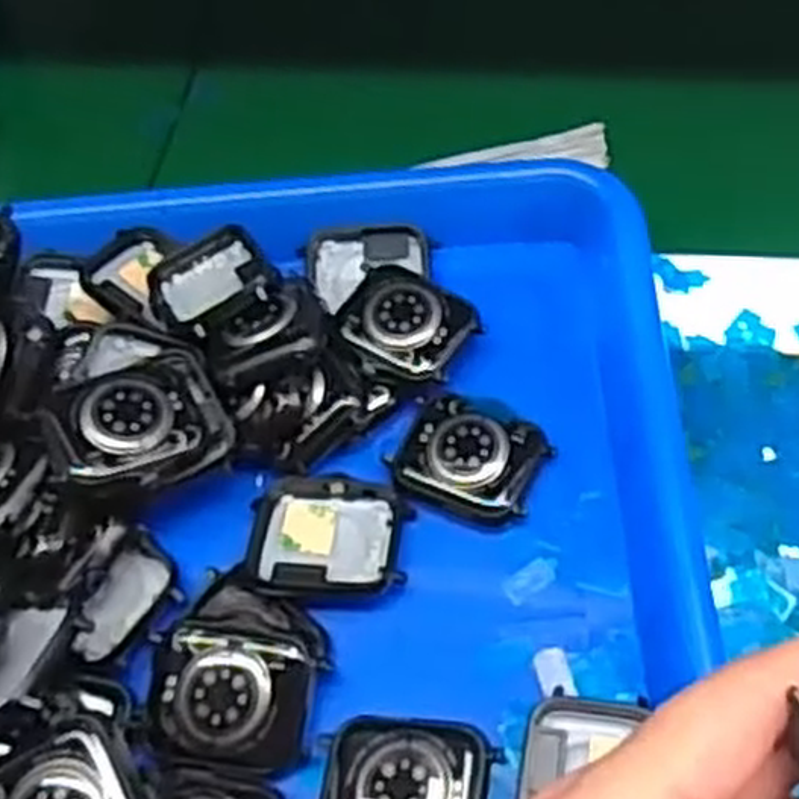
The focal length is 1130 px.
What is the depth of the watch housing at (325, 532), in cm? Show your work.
Edges: (249, 540), (401, 539)
Actual size ≈ 4.6 cm
Size in pixels = √((401 - 249)² + (540 - 539)²) = 152 px
Depth = focal length · actual size / size in pixels = 1130 · 4.6 / 152 = 34.2 cm
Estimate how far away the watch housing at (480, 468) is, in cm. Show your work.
Edges: (408, 429), (531, 489)
Actual size ≈ 4.3 cm
Size in pixels = √((531 - 408)² + (489 - 429)²) = 137 px
Depth = focal length · actual size / size in pixels = 1130 · 4.3 / 137 = 35.5 cm
